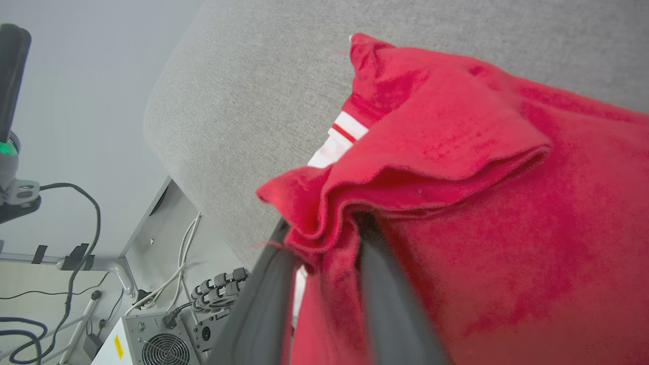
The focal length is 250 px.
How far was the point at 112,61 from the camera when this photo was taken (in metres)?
0.578

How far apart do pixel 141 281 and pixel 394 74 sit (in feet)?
3.608

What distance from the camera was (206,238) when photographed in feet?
2.609

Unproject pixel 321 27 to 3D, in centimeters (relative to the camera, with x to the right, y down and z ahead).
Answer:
(-0.1, -13.6, 22.2)

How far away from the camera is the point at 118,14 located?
1.761 ft

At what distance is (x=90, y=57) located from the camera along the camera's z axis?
0.546 metres

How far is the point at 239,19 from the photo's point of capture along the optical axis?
1.021 ft

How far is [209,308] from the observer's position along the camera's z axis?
0.441 metres

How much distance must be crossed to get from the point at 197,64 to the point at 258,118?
183 millimetres

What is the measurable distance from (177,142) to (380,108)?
29.5cm

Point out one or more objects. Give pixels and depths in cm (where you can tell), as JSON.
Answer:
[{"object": "garment", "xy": [507, 228]}, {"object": "fan-fronted box", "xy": [152, 345], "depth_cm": 59.4}]

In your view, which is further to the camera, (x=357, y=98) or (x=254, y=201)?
(x=254, y=201)

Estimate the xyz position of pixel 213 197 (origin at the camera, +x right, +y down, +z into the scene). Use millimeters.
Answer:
(-115, 19, 261)

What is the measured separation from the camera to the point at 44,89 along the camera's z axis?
52.3 centimetres

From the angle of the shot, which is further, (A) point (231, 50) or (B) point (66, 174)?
(B) point (66, 174)

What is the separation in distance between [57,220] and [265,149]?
0.887 m

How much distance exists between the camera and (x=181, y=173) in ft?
1.021
